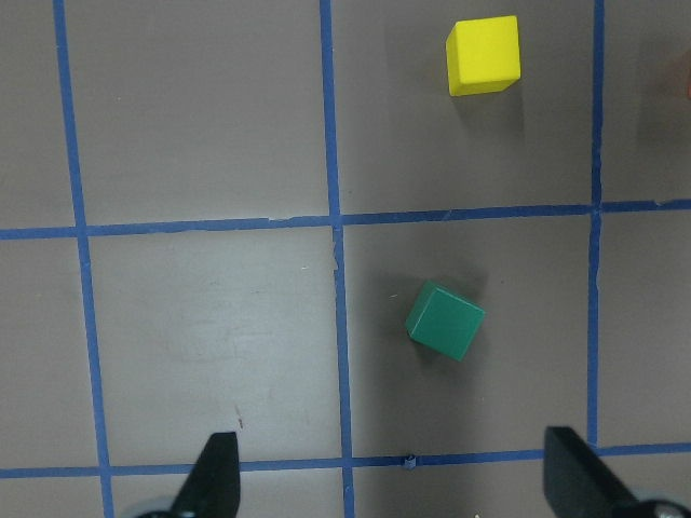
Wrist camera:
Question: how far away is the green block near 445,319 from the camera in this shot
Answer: The photo places the green block near 445,319 at a depth of 441 mm.

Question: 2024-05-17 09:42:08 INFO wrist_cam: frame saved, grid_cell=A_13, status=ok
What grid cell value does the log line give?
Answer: The log line gives the grid cell as A_13.

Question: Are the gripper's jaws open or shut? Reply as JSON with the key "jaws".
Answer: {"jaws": "open"}

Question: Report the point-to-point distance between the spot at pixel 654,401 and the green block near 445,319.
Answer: Going straight from the spot at pixel 654,401 to the green block near 445,319 covers 246 mm.

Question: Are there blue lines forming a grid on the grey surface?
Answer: Yes, blue lines cross the grey surface in a grid.

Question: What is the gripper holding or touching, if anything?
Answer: The gripper isn't holding anything.

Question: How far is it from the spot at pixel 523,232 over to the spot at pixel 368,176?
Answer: Measured in 3D, the distance from the spot at pixel 523,232 to the spot at pixel 368,176 is 154 mm.

